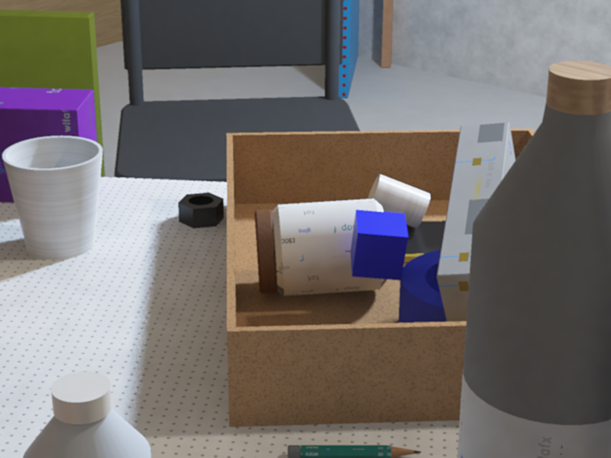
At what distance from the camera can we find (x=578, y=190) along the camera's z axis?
0.527 m

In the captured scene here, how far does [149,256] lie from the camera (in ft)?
3.569

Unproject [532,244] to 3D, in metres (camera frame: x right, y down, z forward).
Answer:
(0.100, 0.007, 0.531)

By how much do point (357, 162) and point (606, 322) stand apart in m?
0.661

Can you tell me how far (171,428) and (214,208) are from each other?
1.139ft

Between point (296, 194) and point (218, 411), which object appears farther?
point (296, 194)

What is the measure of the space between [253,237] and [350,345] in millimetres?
323

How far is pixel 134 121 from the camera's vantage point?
2.237 meters

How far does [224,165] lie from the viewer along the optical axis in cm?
203.1

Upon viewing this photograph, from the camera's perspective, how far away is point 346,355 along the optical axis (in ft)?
2.677

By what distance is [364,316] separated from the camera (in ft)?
3.206

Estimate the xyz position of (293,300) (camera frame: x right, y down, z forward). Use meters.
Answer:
(-0.010, 0.059, 1.003)

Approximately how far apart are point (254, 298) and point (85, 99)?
313 mm

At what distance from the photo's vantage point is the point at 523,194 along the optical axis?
53.9 centimetres

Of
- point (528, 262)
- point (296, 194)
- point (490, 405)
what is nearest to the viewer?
point (528, 262)

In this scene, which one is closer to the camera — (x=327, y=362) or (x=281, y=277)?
(x=327, y=362)

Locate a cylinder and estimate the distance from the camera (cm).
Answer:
(400,199), 109.7 cm

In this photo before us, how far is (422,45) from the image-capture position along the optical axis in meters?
4.152

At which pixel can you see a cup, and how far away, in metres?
(56, 193), 1.045 metres
